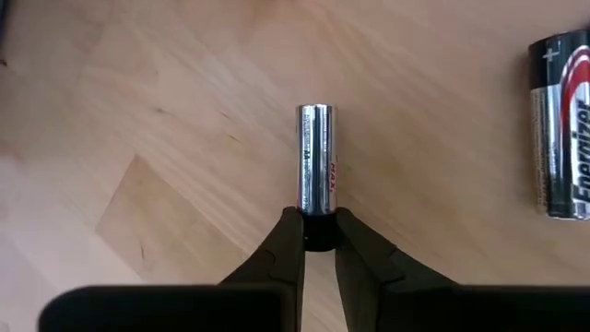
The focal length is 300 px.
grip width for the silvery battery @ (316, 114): 0.5 in
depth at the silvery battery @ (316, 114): 3.6 in
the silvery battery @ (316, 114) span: 1.3 in
